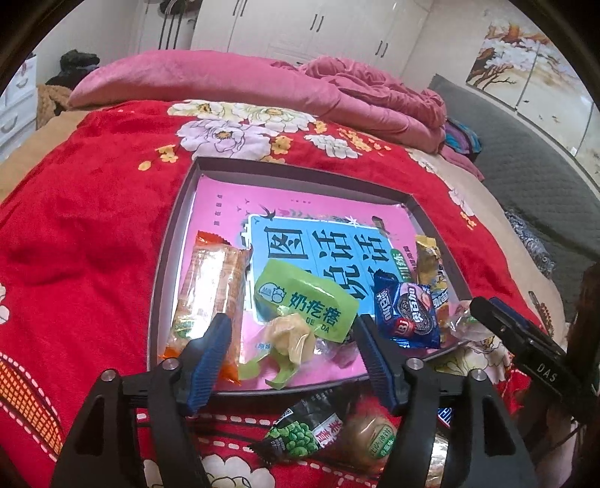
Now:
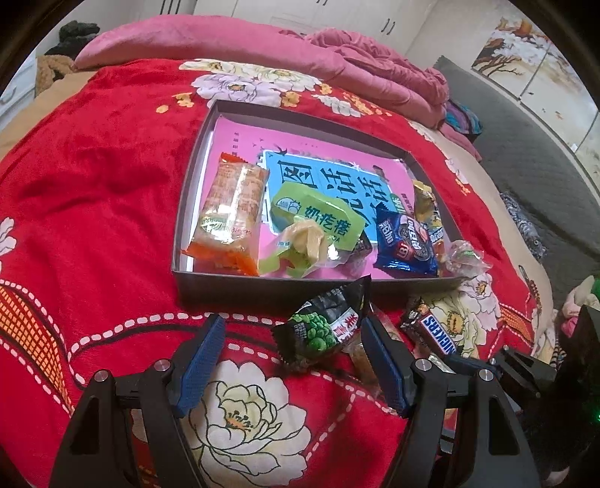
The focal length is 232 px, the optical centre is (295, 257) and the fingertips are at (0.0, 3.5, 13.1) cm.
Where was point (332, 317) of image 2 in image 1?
[315, 423]
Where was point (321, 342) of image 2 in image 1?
[302, 449]
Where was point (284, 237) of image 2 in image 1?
[264, 337]
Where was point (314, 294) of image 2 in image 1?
[297, 399]
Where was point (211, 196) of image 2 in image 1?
[184, 294]
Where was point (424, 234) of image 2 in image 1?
[427, 300]
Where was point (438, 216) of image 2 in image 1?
[443, 275]
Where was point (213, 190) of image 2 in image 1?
[187, 285]
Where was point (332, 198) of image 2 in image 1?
[321, 278]
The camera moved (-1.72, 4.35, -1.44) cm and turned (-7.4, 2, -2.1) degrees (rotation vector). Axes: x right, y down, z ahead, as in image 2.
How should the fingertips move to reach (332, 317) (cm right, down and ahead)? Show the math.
Same point in image 1: (315, 423)
Lens distortion: too large to triangulate
Depth ≈ 13.2 cm
Right of the camera = (x - centre x) × depth / focal length = (332 - 295) × 13.2 / 232 = 2.1 cm
Down from the camera = (y - centre y) × depth / focal length = (317 - 257) × 13.2 / 232 = 3.4 cm
From the fingertips = (right, down, depth) - fingertips = (2.1, 3.4, 13.2) - (0.0, 3.5, 13.1) = (2.1, -0.1, 0.1) cm
Is that point where the fingertips would close? maybe
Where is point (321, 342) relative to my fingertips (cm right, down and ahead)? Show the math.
Same point in image 1: (302, 449)
Lens distortion: too large to triangulate
Depth ≈ 11.8 cm
Right of the camera ≈ 1.4 cm
Down from the camera ≈ 4.5 cm
From the fingertips = (right, down, depth) - fingertips = (1.4, 4.5, 11.8) - (0.0, 3.5, 13.1) = (1.4, 1.0, -1.3) cm
Is that point where the fingertips would close? yes
